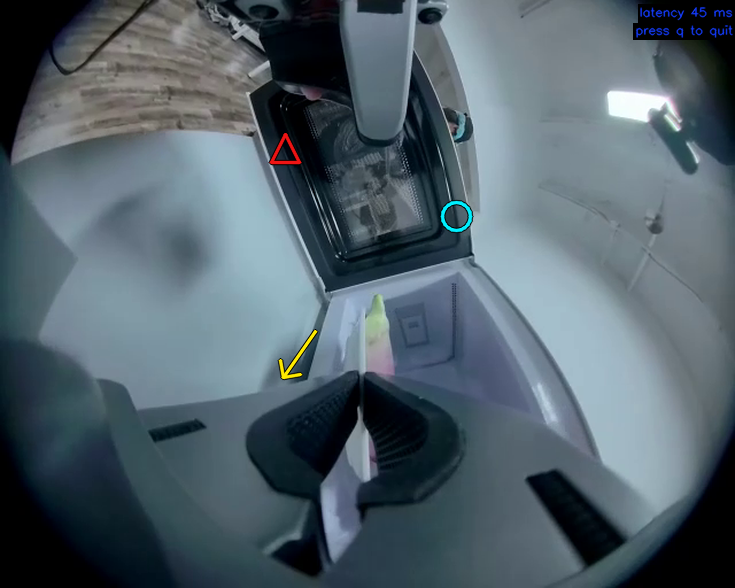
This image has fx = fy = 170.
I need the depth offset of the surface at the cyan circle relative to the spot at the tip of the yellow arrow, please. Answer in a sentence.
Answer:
Subtracting the depth of the spot at the tip of the yellow arrow from that of the surface at the cyan circle gives 4.1 centimeters.
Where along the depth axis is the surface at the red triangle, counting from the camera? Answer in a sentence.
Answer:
The surface at the red triangle lies at roughly 19.0 centimeters from the camera.
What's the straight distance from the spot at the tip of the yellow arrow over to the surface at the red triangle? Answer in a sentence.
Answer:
The distance from the spot at the tip of the yellow arrow to the surface at the red triangle is 29.4 centimeters.
